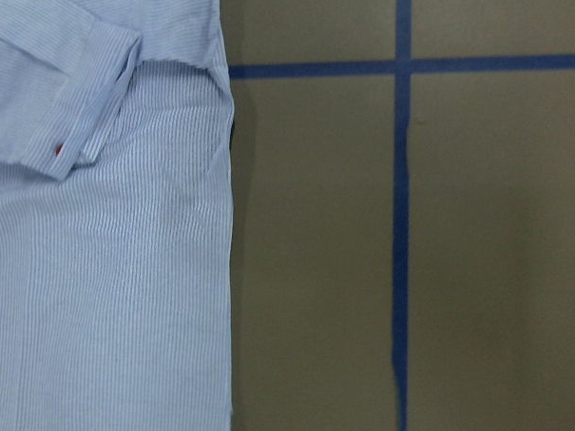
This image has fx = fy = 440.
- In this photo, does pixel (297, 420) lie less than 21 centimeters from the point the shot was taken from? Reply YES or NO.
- NO
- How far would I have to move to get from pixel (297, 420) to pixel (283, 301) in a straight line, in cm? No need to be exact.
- Best guess: 8 centimeters.
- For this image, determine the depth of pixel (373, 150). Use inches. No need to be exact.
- Approximately 11 inches.
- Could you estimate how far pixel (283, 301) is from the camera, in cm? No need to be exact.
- Roughly 29 centimeters from the viewpoint.
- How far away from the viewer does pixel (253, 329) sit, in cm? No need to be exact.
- I'd estimate 29 centimeters.
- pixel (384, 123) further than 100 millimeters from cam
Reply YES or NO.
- YES
